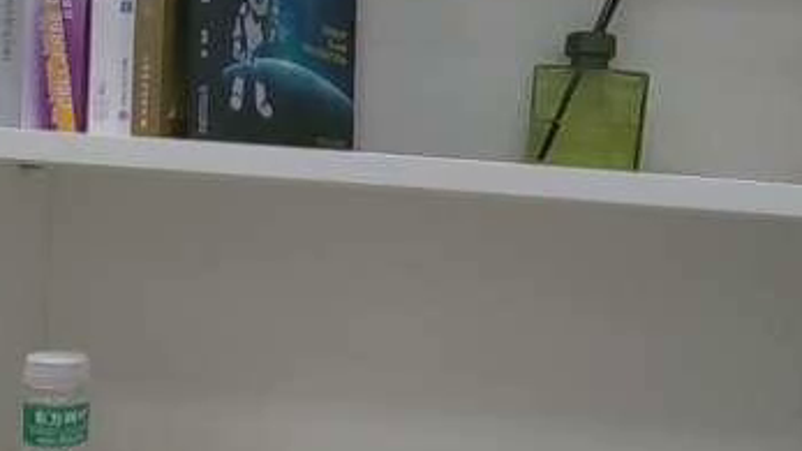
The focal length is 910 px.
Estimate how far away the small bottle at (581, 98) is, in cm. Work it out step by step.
Real span ~ 8.8 cm
Endpoints: (529, 94), (645, 103)
Span in pixels = sqrt((645 - 529)**2 + (103 - 94)**2) = 116 px
Depth = focal length * real span / span in pixels = 910 * 8.8 / 116 = 69.0 cm
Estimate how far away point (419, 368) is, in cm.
77.3
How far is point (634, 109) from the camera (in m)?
0.699
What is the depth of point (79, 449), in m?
0.587
